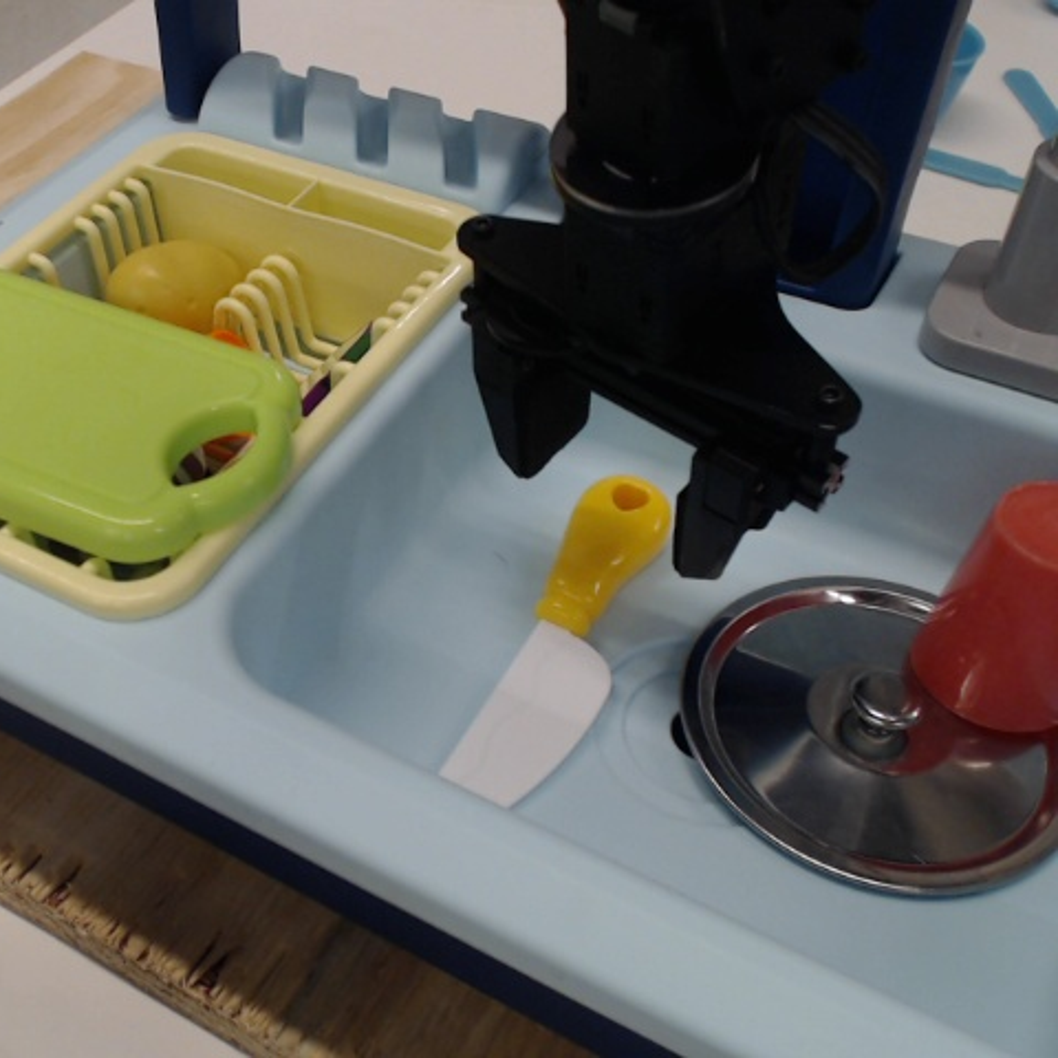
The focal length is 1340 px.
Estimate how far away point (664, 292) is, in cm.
26.6
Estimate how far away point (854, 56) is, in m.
0.244
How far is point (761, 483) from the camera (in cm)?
28.8
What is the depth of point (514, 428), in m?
0.336
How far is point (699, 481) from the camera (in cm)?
29.3
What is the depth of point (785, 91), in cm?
23.5
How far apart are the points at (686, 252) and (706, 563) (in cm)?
8.4
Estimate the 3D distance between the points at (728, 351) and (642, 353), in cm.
1.8
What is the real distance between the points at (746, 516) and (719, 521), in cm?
0.7
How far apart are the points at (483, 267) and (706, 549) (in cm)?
8.5
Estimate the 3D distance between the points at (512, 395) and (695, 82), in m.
0.108
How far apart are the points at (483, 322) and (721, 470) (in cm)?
6.8
